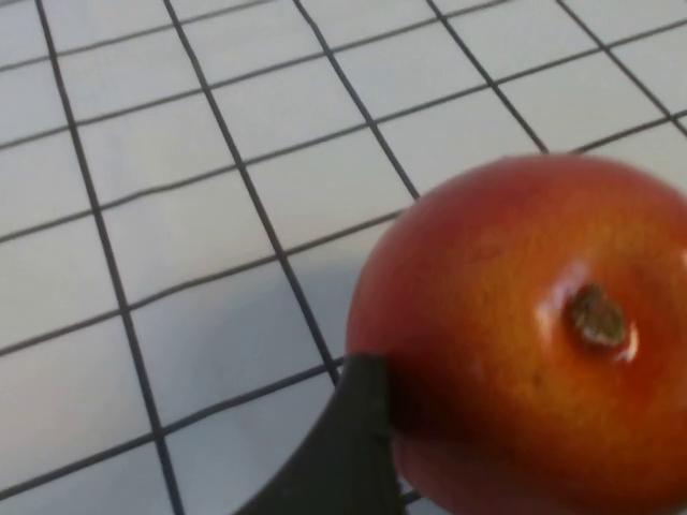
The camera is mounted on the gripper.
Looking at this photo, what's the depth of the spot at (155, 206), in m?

0.221 metres.

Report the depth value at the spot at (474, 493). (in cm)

10.9 centimetres.

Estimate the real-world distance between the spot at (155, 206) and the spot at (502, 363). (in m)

0.154 metres.

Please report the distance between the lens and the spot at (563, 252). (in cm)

10.4 centimetres.

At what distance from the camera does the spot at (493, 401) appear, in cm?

9.9 centimetres.

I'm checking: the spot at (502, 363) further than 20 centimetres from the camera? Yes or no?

No.

